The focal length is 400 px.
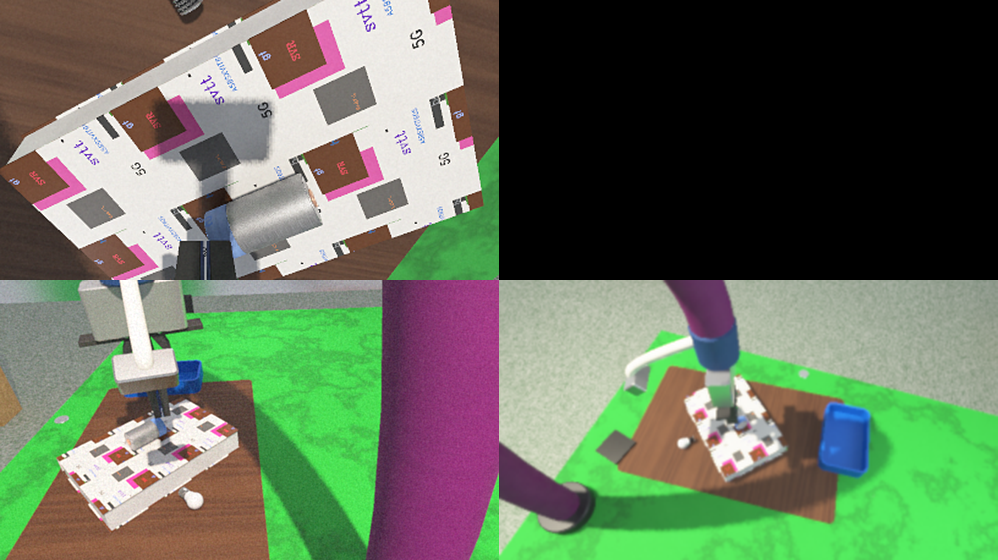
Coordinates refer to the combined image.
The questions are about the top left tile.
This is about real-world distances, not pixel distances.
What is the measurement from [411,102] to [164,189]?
0.12 m

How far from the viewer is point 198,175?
189mm

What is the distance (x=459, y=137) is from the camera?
19.3cm

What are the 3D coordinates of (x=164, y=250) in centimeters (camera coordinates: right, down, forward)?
(-4.7, 6.1, 21.4)

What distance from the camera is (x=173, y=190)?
19.3 centimetres

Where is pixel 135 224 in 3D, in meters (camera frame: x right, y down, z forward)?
(-0.060, 0.044, 0.202)

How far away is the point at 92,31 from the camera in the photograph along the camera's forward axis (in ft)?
0.59

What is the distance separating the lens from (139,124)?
0.17 meters

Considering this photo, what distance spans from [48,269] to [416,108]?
245 mm

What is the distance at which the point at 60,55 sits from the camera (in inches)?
7.24

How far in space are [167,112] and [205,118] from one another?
16 millimetres

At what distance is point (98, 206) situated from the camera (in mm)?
193

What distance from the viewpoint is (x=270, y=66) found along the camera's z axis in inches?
6.47
